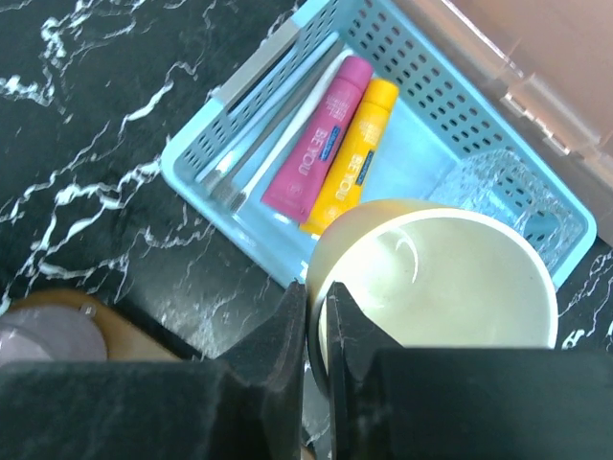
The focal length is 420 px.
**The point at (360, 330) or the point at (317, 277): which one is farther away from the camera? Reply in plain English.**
It's the point at (317, 277).

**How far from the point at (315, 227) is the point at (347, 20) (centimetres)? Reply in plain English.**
approx 18.0 cm

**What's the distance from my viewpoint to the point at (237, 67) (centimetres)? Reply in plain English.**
The camera is 37.5 cm from the point at (237, 67).

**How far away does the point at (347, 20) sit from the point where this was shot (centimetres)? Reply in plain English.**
About 35.3 cm.

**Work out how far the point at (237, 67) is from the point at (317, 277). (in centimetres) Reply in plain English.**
It's about 29.6 cm.

